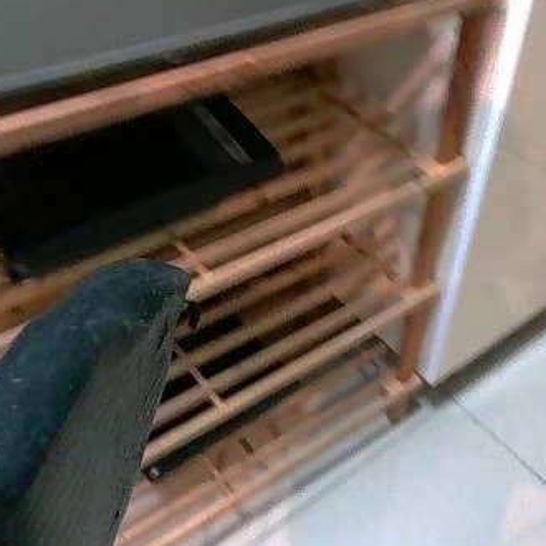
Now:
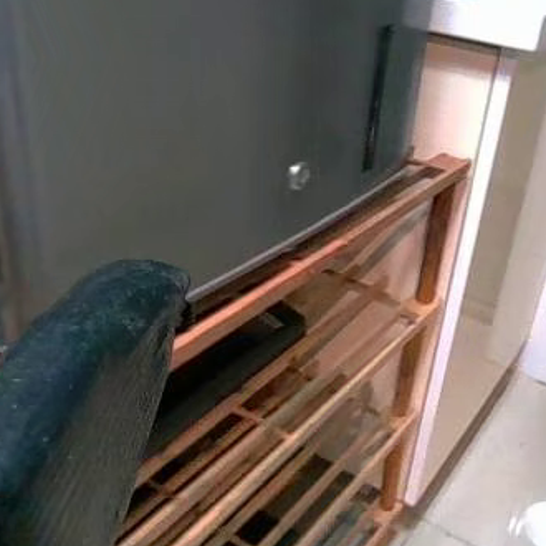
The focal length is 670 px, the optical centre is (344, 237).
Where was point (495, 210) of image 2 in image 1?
[545, 60]
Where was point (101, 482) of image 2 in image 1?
on the gripper
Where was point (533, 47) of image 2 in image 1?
out of view
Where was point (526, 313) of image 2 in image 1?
out of view
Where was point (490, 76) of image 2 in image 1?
out of view
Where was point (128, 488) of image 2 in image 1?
on the gripper
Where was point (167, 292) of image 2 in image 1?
on the gripper
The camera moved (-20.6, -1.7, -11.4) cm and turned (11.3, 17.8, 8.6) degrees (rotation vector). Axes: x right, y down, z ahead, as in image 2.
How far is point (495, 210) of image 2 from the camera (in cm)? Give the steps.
Match in image 1: (545, 60)
Lens distortion: small
Without the rotation = (545, 60) rotated by (-11.3, -17.8, -8.6) degrees = (311, 190)
Shift in x = 311 - 495 = -184 px
Pixels from centre = 311 - 344 = -33 px
Depth = (focal length × move right - pixels from centre × move ahead) / shift = (670 × (-20.6) - (-33) × (-11.4)) / (-184) = (-13802 - 376.2) / (-184) = -14178.2 / (-184) = 77.1 cm
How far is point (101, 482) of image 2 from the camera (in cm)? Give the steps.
Match in image 1: it moves with the camera, so can't triangulate
Estimated depth ≈ 7.2 cm
